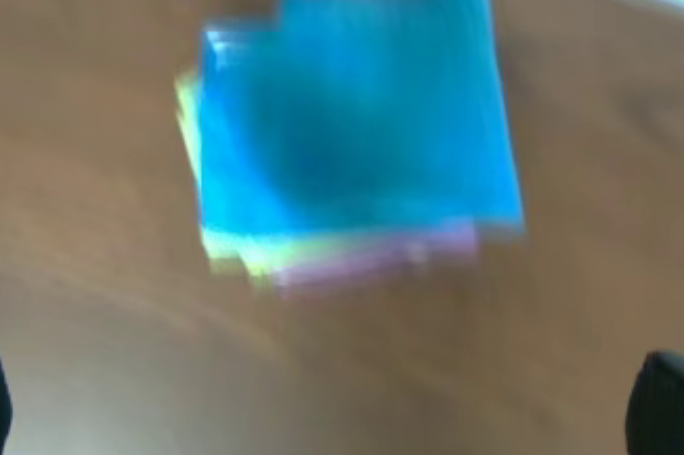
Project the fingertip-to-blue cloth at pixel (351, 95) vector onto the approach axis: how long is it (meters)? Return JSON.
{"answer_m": 0.252}
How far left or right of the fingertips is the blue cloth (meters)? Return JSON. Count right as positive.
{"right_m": 0.020}
